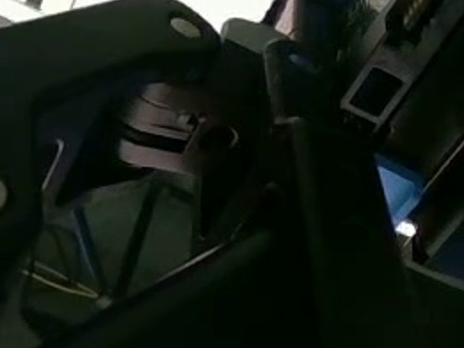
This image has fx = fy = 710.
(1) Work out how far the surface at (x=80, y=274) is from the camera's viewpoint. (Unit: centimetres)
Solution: About 169.7 centimetres.
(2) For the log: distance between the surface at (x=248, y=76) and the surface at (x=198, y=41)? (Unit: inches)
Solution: Straight line: 0.4 inches.
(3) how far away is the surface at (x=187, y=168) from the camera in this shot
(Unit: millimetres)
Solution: 117 millimetres, roughly.
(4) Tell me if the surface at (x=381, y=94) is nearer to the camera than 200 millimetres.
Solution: Yes
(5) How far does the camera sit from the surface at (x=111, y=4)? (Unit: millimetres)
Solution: The depth is 110 millimetres.
